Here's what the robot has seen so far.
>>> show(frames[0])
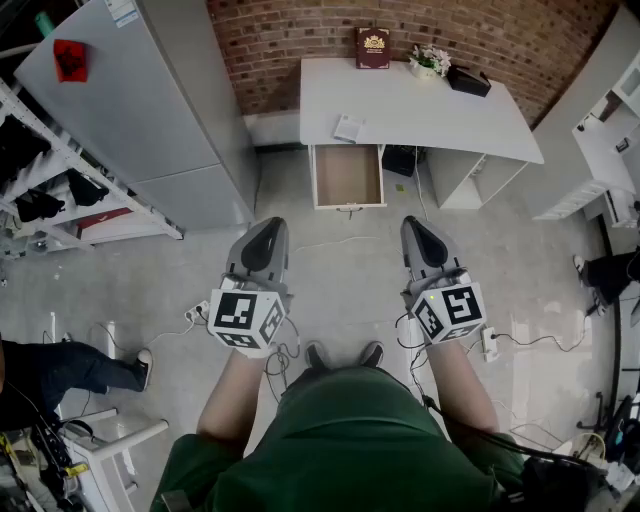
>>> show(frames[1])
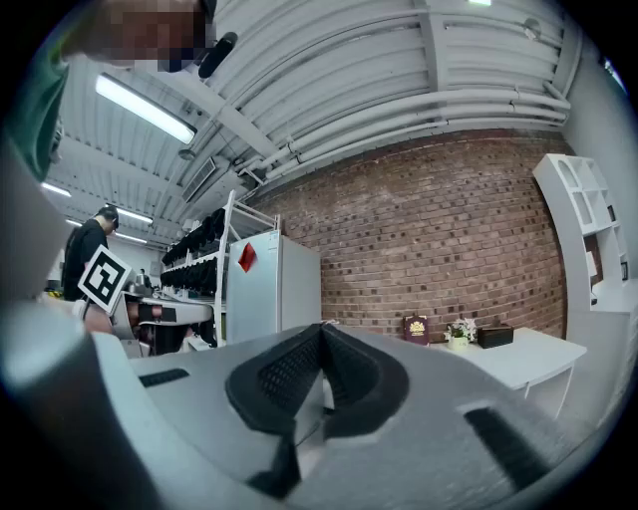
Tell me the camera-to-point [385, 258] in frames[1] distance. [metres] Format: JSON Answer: {"estimate_m": 1.113}
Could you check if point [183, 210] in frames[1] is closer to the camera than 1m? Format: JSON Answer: {"estimate": false}
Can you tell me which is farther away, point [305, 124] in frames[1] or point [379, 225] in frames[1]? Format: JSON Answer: {"estimate": "point [305, 124] in frames[1]"}
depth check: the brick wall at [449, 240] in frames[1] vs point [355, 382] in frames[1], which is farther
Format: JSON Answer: {"estimate": "brick wall at [449, 240] in frames[1]"}
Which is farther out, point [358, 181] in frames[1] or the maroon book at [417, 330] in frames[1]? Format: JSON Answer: {"estimate": "point [358, 181] in frames[1]"}
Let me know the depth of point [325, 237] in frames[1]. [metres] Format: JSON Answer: {"estimate_m": 1.407}
